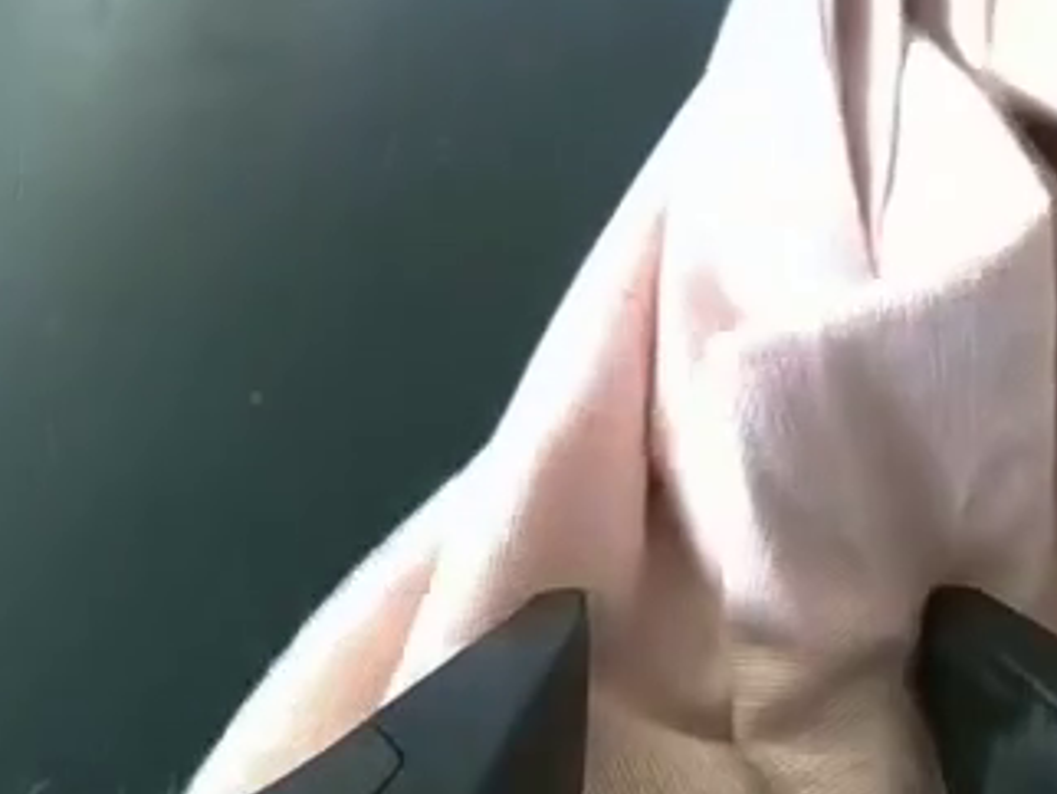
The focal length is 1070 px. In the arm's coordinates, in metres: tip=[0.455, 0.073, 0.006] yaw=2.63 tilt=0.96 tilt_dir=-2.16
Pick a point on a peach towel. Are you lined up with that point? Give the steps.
Peach towel: at (1012, 365)
Where the gripper would land if lowered vertically: (773, 647)
Offset right in the picture ≈ 0.020 m
Offset up in the picture ≈ 0.021 m
Picture right, in the arm's axes = (cos(yaw), sin(yaw)) = (cos(2.63), sin(2.63)) = (-0.872, 0.490)
Picture up, in the arm's axes = (-sin(yaw), cos(yaw)) = (-0.490, -0.872)
Move = offset right * picture right + offset up * picture up = 0.020 * (-0.872, 0.490) + 0.021 * (-0.490, -0.872) = (-0.028, -0.009) m
New position = tip + move = (0.455, 0.073) + (-0.028, -0.009) = (0.427, 0.064) m
Distance to move = sqrt((-0.028)^2 + (-0.009)^2) = 0.029 m
Lined up (within 0.02 m)? 0.029 >= 0.02, so no
